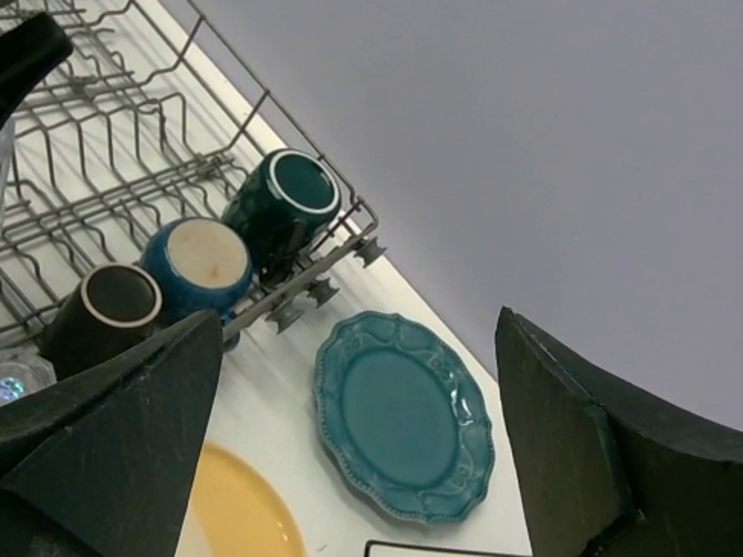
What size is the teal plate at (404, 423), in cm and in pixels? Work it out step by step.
Actual size ≈ 19.6 cm
Edge pixels: (392, 315), (416, 519)
Size in the image = √((416 − 392)² + (519 − 315)²) = 205 px
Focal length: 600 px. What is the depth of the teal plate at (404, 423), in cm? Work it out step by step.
Distance = focal length × actual size / size in the image = 600 × 19.6 / 205 = 57.4 cm
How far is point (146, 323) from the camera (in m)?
0.38
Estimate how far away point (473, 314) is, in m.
0.67
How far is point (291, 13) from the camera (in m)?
0.63
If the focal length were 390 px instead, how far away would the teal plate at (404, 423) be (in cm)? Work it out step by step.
Distance = focal length × actual size / size in the image = 390 × 19.6 / 205 = 37.3 cm
